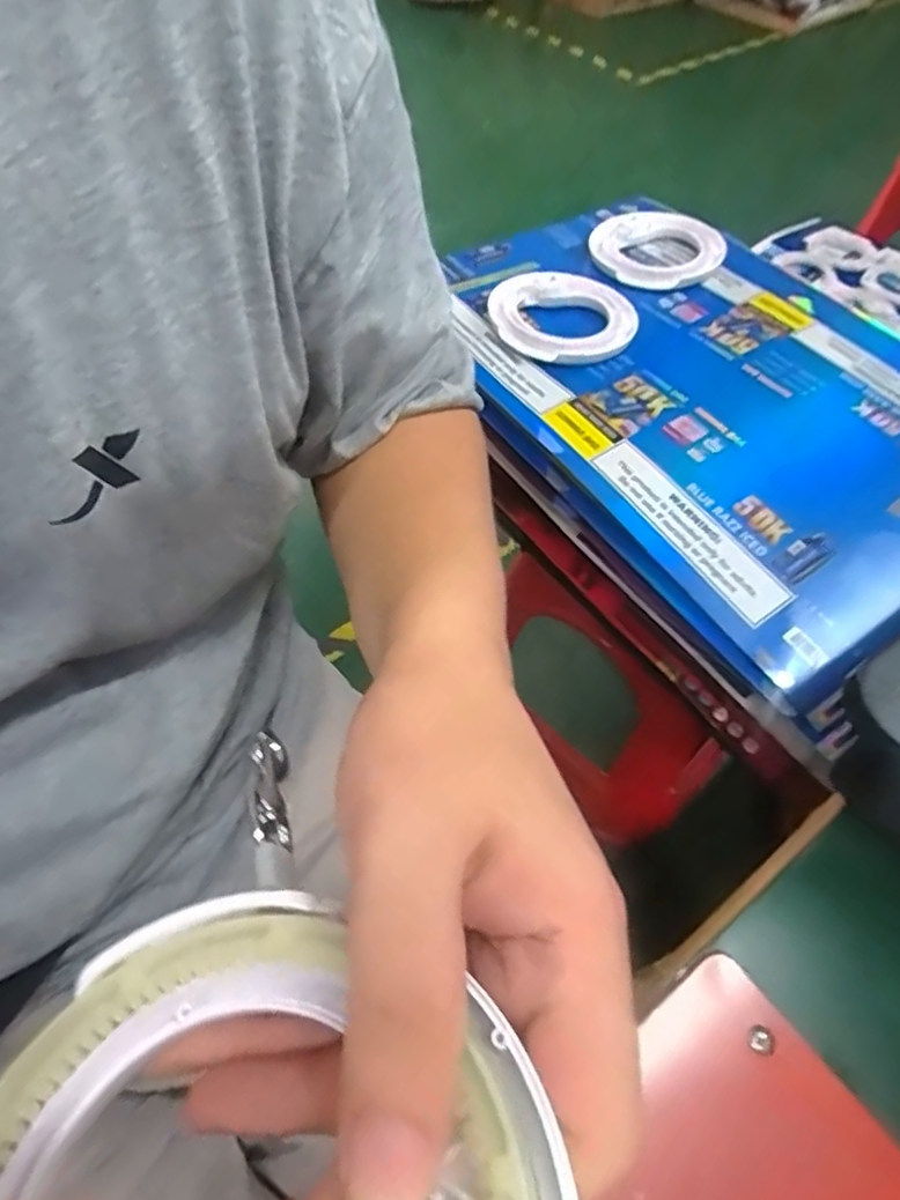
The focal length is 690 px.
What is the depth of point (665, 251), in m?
0.72
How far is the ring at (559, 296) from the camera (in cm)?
65.0
